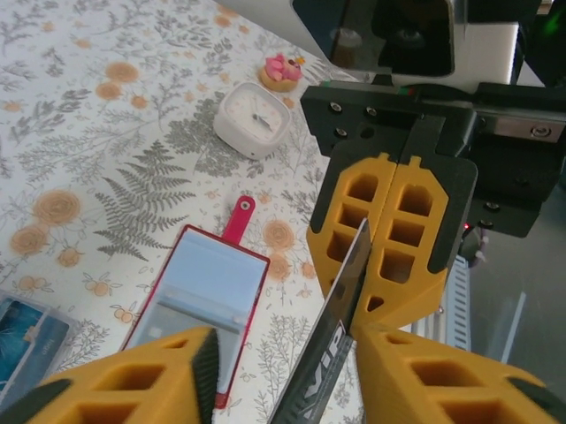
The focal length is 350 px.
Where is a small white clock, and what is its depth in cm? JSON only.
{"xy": [252, 119], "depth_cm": 45.6}
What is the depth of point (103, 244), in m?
0.348
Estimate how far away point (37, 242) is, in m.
0.328
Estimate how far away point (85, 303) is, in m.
0.317
